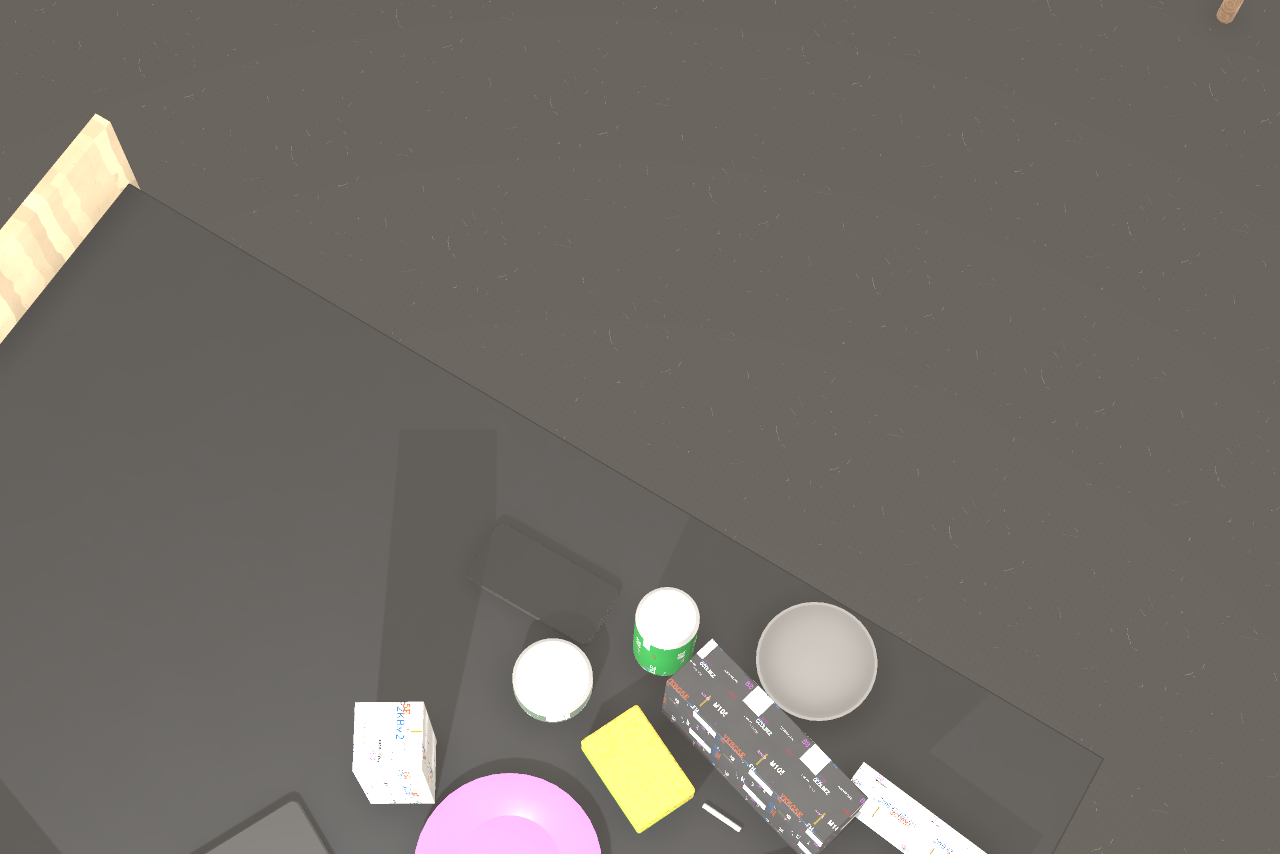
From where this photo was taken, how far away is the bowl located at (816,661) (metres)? Relative to the camera, the bowl located at (816,661) sits at a depth of 2.16m.
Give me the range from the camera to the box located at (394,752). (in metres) The scene depth at the box located at (394,752) is 1.93m.
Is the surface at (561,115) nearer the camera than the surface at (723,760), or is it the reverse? Comparing the surface at (561,115) and the surface at (723,760), the smaller distance from the camera belongs to the surface at (723,760).
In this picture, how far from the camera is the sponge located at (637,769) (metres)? In camera coordinates, the sponge located at (637,769) has a depth of 2.08m.
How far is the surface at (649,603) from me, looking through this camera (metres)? In this image, the depth of the surface at (649,603) is roughly 2.05m.
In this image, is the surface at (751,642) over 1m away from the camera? Yes.
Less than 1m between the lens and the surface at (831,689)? No.
